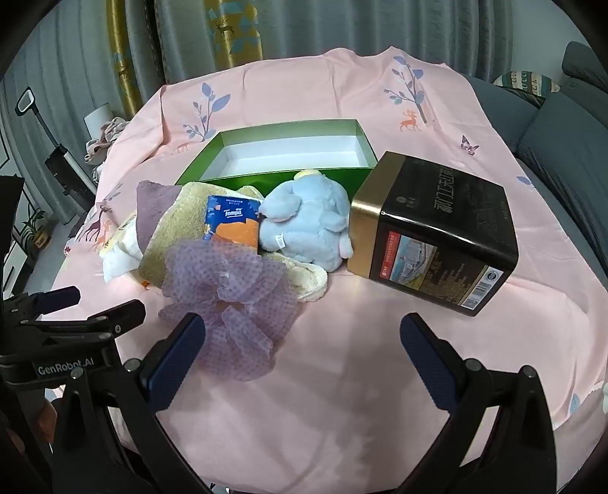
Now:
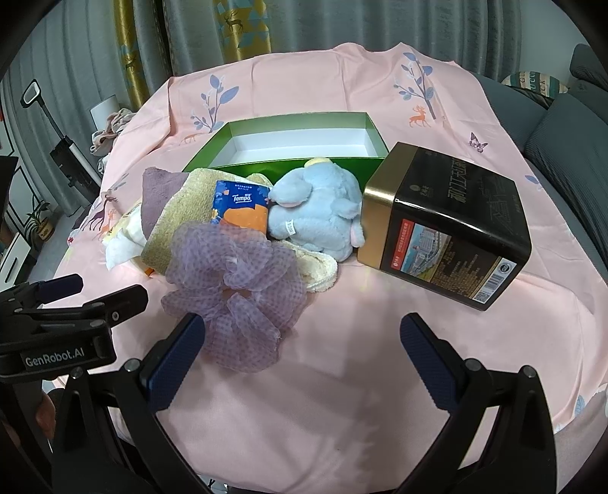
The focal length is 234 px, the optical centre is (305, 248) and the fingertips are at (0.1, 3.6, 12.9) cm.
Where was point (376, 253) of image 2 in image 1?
[364, 263]
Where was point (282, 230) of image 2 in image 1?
[272, 243]
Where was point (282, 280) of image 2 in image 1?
[273, 292]
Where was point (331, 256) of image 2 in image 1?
[321, 267]
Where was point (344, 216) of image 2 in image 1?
[332, 229]
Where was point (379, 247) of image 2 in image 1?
[367, 258]
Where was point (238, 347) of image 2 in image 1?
[233, 357]
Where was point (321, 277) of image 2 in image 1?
[312, 288]
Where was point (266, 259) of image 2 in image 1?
[257, 273]
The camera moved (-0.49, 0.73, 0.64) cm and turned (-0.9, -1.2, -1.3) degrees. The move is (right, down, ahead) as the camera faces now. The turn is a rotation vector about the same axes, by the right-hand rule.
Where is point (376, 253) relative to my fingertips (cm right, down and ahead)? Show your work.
Match in image 1: (364, 263)
Lens distortion: small
Without the rotation = (364, 263) rotated by (0.9, 1.2, 1.3) degrees = (369, 261)
Shift in y = 261 - 253 = 8 px, too small to triangulate
Depth ≈ 20.8 cm
Right of the camera ≈ 6.5 cm
Down from the camera ≈ 0.4 cm
From the fingertips = (right, down, depth) - fingertips = (6.5, 0.4, 20.8) - (0.1, 3.6, 12.9) = (6.4, -3.2, 7.9) cm
Would closing now pinch that exact spot? no
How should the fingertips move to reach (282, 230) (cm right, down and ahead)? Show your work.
Match in image 1: (272, 243)
Lens distortion: small
Without the rotation = (272, 243) rotated by (0.9, 1.2, 1.3) degrees = (277, 239)
Shift in y = 239 - 230 = 9 px, too small to triangulate
Depth ≈ 20.2 cm
Right of the camera = (x - centre x) · depth / focal length = (282 - 305) · 20.2 / 234 = -2.0 cm
Down from the camera = (y - centre y) · depth / focal length = (230 - 248) · 20.2 / 234 = -1.6 cm
From the fingertips = (right, down, depth) - fingertips = (-2.0, -1.6, 20.2) - (0.1, 3.6, 12.9) = (-2.1, -5.2, 7.3) cm
Would closing now pinch that exact spot? no
